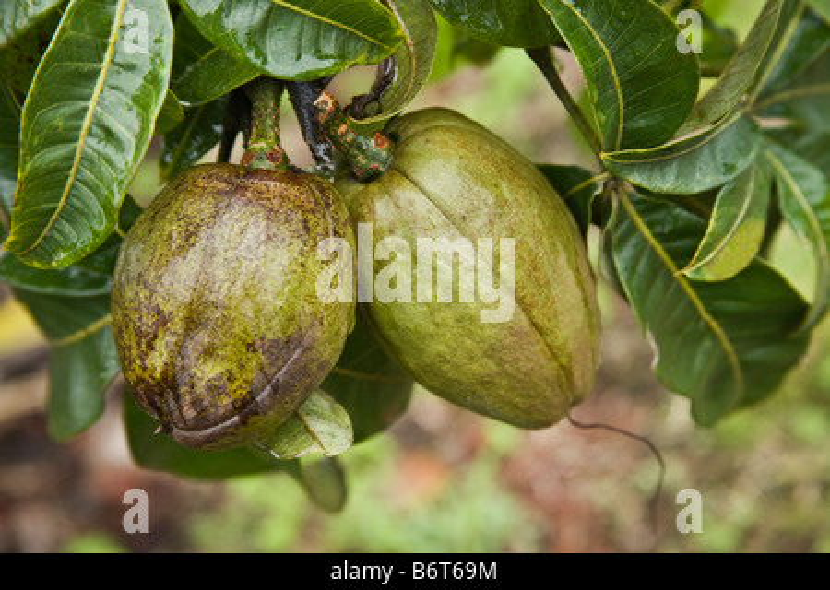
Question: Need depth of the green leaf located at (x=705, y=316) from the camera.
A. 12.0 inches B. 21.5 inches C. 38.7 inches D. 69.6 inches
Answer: B

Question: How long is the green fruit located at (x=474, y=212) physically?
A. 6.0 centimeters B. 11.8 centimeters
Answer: B

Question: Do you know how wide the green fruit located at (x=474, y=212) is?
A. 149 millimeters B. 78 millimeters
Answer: B

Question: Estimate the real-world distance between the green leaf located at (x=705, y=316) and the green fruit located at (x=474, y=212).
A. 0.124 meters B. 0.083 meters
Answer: A

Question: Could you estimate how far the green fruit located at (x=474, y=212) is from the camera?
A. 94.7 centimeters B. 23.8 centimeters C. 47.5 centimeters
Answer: C

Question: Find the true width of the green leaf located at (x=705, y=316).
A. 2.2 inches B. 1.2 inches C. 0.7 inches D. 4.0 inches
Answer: A

